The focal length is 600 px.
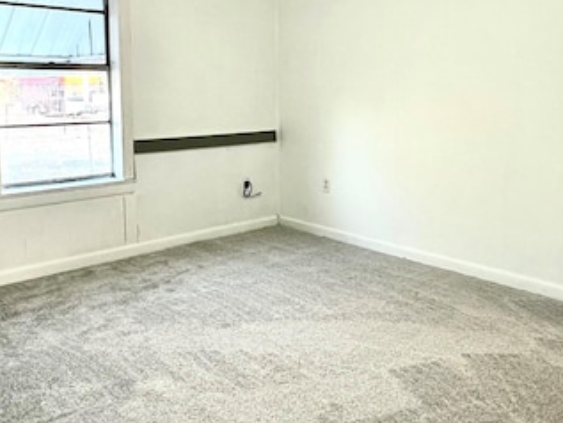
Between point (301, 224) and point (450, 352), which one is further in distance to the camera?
point (301, 224)

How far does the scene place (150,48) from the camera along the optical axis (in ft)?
13.6

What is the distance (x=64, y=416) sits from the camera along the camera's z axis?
7.61ft

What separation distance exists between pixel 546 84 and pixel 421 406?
1.98 metres

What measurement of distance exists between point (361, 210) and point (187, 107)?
1.52 meters

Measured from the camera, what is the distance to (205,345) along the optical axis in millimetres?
2900

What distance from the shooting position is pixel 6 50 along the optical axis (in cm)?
364

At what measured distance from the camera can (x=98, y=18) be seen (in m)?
4.01

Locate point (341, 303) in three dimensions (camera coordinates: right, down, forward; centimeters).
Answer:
(33, 49, 340)

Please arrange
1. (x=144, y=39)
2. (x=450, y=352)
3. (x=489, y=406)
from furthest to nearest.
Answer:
(x=144, y=39)
(x=450, y=352)
(x=489, y=406)

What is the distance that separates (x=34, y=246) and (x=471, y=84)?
2924 millimetres

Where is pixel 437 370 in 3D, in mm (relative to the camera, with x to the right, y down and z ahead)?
(663, 663, 2640)

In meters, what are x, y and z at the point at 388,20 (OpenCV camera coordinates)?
(0.74, -1.33, 4.03)

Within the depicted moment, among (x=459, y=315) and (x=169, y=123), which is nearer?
(x=459, y=315)

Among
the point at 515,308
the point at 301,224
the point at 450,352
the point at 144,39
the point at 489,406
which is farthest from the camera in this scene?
the point at 301,224

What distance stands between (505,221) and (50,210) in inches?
112

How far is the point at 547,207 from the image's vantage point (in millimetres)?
3434

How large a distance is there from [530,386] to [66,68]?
10.7 ft

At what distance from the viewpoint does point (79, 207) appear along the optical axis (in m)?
3.99

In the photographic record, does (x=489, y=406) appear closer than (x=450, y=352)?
Yes

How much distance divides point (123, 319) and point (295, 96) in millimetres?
2408

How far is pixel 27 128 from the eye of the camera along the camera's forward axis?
3.83m

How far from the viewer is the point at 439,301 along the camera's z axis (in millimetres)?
3419
